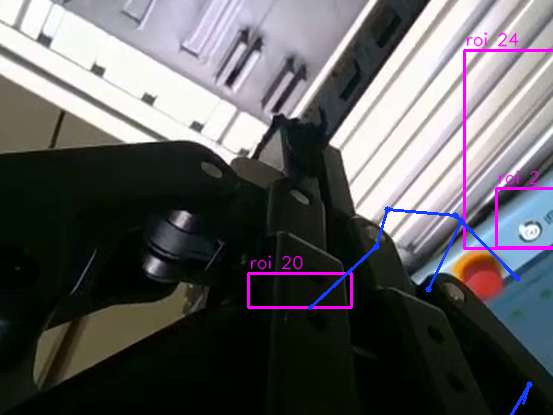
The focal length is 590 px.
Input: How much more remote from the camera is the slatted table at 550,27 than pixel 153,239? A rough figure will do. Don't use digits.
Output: Eleven inches
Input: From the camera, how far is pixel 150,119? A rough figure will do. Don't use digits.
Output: Seventeen inches
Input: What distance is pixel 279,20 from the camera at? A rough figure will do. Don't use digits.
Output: Fifteen inches
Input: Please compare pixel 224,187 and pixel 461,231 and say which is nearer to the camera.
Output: Pixel 224,187
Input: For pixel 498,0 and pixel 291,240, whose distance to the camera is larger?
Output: Pixel 498,0
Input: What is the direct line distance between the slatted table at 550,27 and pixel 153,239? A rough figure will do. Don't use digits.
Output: Fifteen inches
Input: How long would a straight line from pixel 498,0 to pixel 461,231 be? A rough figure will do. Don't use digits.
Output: Seven inches
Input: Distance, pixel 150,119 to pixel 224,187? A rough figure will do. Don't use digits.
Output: Thirteen inches
